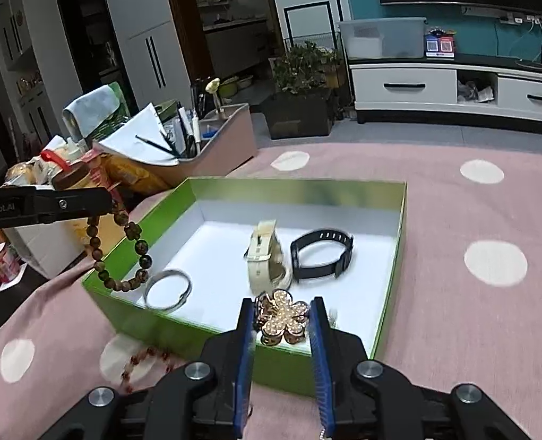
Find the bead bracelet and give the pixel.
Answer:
(119, 252)

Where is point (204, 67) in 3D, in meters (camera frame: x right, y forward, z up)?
(-0.599, 2.648, 1.353)

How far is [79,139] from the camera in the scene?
59.4cm

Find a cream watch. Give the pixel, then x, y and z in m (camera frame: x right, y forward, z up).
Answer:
(265, 257), at (-0.005, 0.291, -0.033)

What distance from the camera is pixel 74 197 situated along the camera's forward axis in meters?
0.174

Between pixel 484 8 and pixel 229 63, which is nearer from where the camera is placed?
pixel 484 8

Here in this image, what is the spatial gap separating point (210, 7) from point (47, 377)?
13.987 ft

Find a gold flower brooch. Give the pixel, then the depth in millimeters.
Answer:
(284, 316), 128 millimeters

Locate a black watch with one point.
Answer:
[323,252]

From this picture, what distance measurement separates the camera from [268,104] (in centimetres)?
185.3

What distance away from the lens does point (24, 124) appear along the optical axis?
3404 millimetres

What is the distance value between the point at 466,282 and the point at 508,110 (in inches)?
67.16

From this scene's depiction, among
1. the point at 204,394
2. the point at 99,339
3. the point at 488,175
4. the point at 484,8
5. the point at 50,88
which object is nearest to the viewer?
the point at 204,394

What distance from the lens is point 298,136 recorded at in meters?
1.898

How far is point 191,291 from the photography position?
0.352m

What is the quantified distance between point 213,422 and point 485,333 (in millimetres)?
260

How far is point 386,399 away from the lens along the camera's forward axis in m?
0.063

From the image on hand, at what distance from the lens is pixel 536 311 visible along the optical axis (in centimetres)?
21.9

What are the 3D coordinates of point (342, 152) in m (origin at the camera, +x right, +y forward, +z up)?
(0.125, 0.555, 0.118)

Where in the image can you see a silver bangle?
[167, 289]

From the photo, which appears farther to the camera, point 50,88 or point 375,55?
point 50,88

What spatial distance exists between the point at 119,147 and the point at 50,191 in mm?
480
